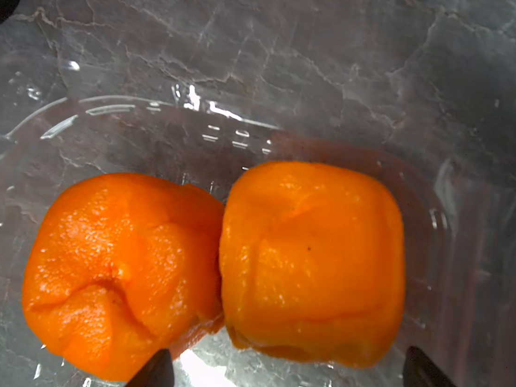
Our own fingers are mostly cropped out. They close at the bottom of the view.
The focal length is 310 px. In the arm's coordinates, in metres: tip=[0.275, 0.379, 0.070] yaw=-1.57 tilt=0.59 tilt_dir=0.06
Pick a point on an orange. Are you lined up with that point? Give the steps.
Orange: at (122, 278)
Where the gripper would land: (285, 368)
Offset right in the image ≈ -0.055 m
Offset up in the image ≈ 0.024 m
Image right, in the arm's axes = (cos(yaw), sin(yaw)) = (cos(-1.57), sin(-1.57)) = (0.001, -1.000)
Image up, in the arm's axes = (-sin(yaw), cos(yaw)) = (1.000, 0.001)
Move = offset right · image right + offset up · image up = -0.055 · (0.001, -1.000) + 0.024 · (1.000, 0.001) = (0.024, 0.055) m
Goal = tip + move = (0.275, 0.379) + (0.024, 0.055) = (0.299, 0.434) m
Length of the move = √(0.024² + 0.055²) = 0.060 m
Lined up (within 0.02 m)? 0.060 ≥ 0.02, so no
